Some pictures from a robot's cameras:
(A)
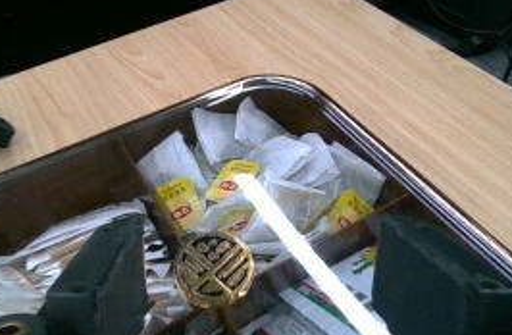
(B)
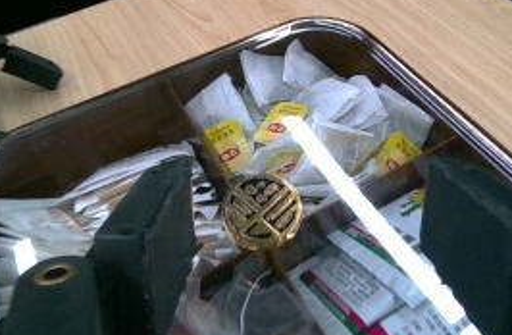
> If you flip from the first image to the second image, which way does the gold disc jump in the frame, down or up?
Up
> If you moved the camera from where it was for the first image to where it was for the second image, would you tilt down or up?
Down
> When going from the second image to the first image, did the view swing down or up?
Up
